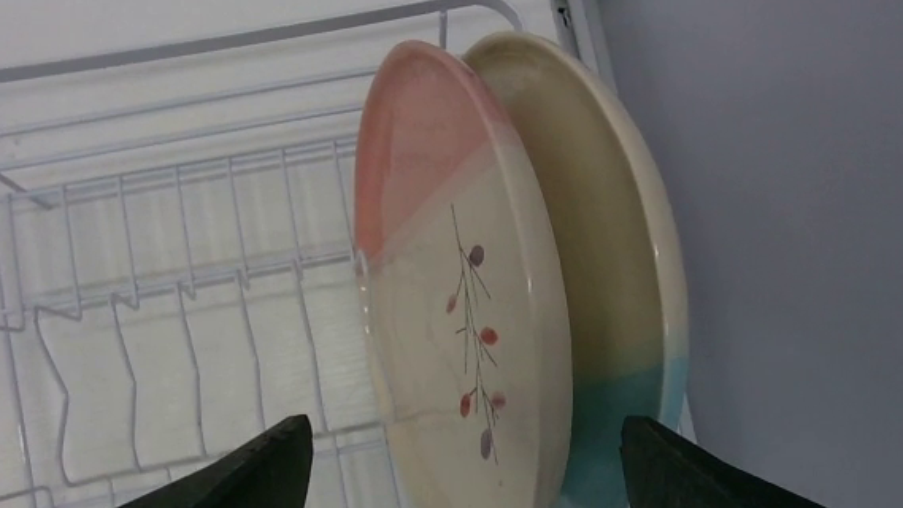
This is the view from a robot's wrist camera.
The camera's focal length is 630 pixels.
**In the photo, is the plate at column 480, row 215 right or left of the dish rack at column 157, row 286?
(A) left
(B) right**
(B) right

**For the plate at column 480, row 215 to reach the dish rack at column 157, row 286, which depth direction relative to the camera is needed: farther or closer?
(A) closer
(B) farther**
(B) farther

